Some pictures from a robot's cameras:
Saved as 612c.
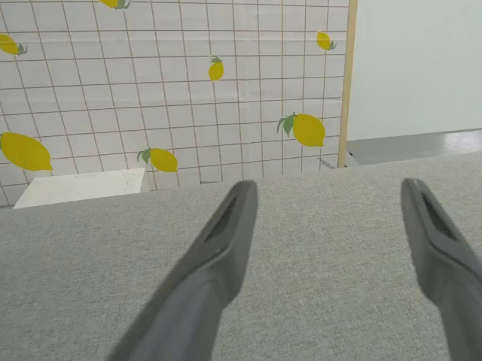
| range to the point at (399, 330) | 7.9 inches |
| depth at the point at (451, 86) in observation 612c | 41.9 inches |
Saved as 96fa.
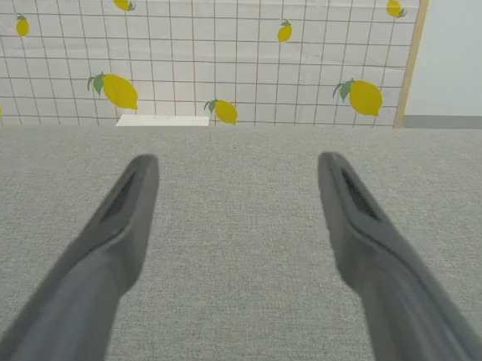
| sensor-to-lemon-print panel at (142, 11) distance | 34.3 inches |
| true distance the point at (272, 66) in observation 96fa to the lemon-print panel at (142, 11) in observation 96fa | 12.6 inches |
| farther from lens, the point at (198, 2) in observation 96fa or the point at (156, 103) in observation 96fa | The point at (156, 103) in observation 96fa |
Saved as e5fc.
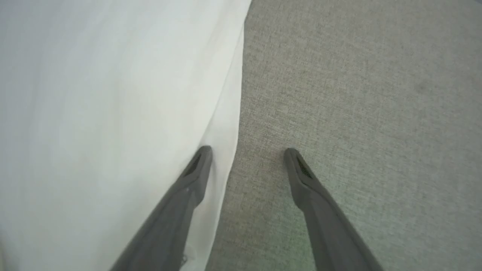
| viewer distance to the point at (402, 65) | 4.9 inches |
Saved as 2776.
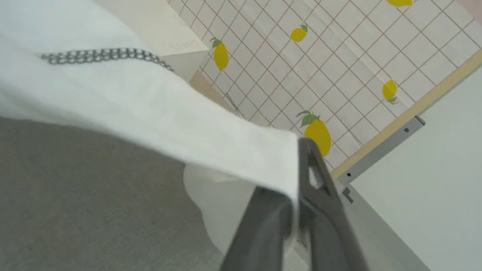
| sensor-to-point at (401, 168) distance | 33.0 inches |
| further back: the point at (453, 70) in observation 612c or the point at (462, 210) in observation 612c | The point at (453, 70) in observation 612c |
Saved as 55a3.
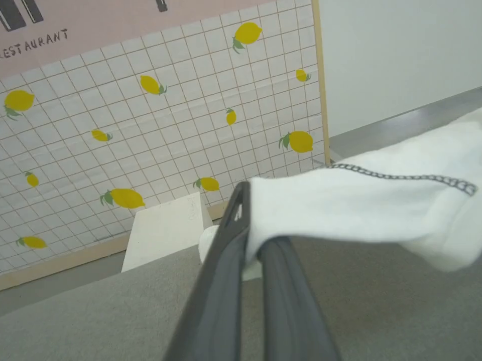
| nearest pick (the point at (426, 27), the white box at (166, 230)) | The white box at (166, 230) |
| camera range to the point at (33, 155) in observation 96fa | 16.7 inches |
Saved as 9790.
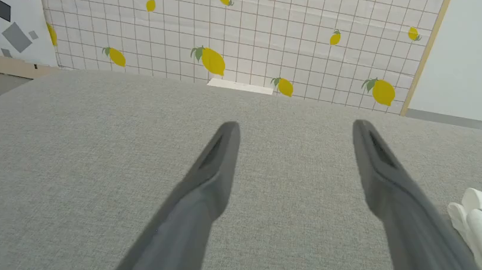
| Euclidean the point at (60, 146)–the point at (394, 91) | 36.9 inches |
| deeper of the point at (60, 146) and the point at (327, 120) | The point at (327, 120) |
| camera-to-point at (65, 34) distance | 42.5 inches |
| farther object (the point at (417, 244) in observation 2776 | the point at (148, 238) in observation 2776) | The point at (417, 244) in observation 2776 |
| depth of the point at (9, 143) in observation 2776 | 9.1 inches |
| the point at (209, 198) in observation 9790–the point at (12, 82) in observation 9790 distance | 55.3 inches |
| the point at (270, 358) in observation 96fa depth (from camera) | 9.5 inches |
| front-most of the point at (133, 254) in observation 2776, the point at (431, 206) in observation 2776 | The point at (133, 254) in observation 2776 |
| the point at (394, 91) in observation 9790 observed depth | 36.6 inches |
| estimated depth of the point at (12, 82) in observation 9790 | 46.8 inches |
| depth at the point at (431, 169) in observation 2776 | 31.2 inches |
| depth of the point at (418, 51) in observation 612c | 39.0 inches |
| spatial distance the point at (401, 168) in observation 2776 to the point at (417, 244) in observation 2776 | 9.4 inches |
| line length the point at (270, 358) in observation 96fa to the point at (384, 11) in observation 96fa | 33.3 inches |
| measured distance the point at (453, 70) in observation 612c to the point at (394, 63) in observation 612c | 8.4 inches |
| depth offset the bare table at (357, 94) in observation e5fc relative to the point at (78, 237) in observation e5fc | 1.2 inches |
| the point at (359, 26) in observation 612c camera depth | 36.9 inches |
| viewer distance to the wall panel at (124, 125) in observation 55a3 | 26.6 inches |
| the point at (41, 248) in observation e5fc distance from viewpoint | 3.3 inches |
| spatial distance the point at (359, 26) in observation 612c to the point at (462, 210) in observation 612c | 31.1 inches |
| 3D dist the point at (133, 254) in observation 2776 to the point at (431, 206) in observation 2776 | 33.2 inches |
